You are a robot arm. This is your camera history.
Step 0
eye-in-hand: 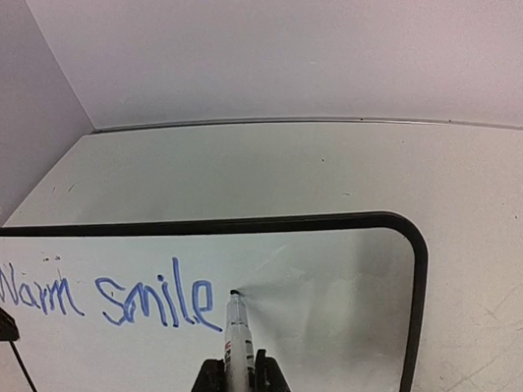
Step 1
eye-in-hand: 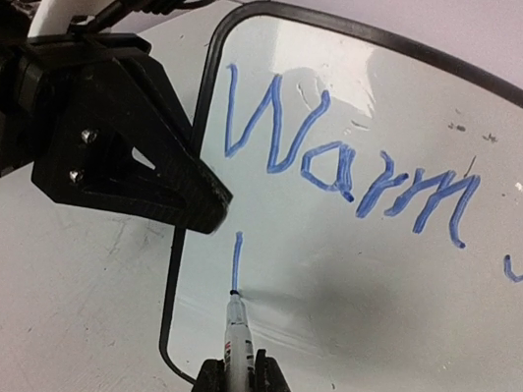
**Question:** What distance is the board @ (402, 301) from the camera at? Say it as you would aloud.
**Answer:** Twelve centimetres.

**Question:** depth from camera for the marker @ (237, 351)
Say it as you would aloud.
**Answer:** Ten centimetres.

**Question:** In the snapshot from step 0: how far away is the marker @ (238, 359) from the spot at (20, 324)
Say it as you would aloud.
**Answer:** Twenty-two centimetres.

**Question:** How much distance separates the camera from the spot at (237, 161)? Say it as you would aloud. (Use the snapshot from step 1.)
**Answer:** Thirteen centimetres.

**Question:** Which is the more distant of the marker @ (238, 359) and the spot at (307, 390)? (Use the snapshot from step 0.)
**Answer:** The spot at (307, 390).

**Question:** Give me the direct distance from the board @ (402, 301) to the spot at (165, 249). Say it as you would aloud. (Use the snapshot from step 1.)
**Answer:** Twenty-one centimetres.

